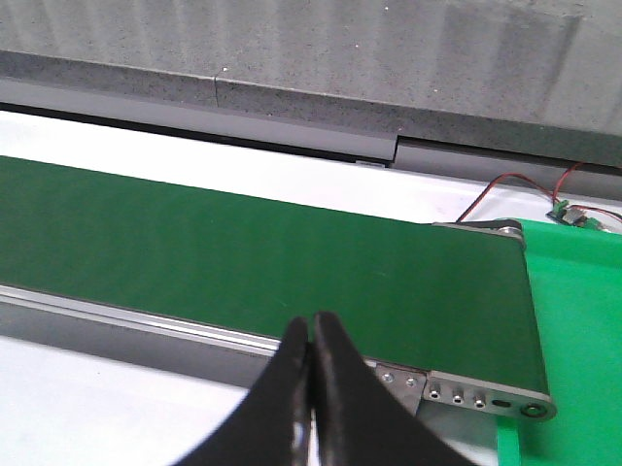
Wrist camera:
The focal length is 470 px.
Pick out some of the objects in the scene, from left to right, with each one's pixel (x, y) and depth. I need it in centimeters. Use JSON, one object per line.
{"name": "green conveyor belt", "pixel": [444, 299], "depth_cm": 34.9}
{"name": "green electrical connector", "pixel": [559, 209], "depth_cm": 50.0}
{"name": "green electrical connector", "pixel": [591, 223], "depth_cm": 48.4}

